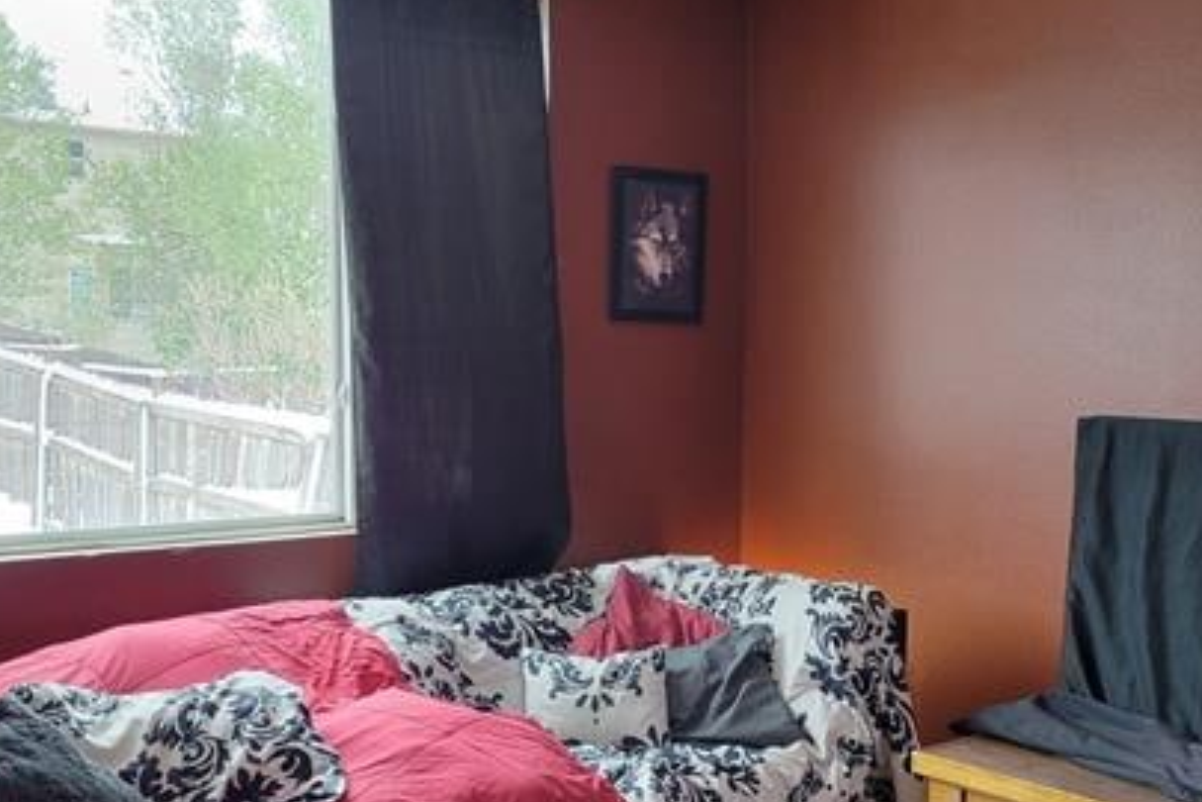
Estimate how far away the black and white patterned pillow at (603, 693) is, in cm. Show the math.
Opposite edges: (522, 699), (667, 700)
Real size ≈ 34.3 cm
Size in pixels = sqrt((667 - 522)^2 + (700 - 699)^2) = 145 px
Focal length ≈ 1650 px
Distance from the camera = focal length * real size / size in pixels = 1650 * 34.3 / 145 = 390.3 cm
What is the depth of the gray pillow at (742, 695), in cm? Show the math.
Opposite edges: (668, 726), (802, 726)
Real size ≈ 32.5 cm
Size in pixels = 802 - 668 = 134 px
Distance from the camera = focal length * real size / size in pixels = 1650 * 32.5 / 134 = 400.2 cm
